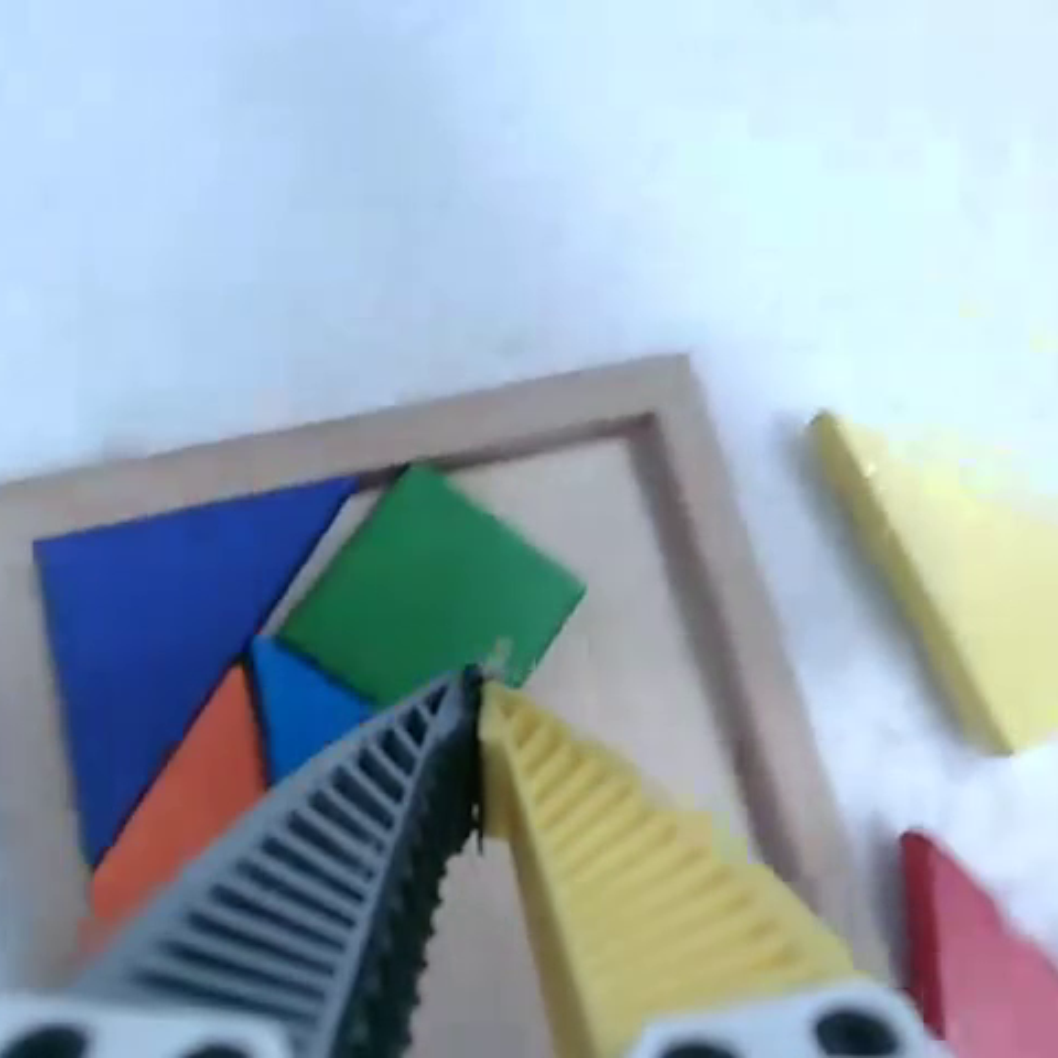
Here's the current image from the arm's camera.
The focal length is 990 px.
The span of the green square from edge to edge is 1.4 inches.
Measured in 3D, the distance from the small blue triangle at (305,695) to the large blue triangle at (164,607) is 1.0 inches.
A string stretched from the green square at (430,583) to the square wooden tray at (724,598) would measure 2.0 inches.
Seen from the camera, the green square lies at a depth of 6.2 inches.
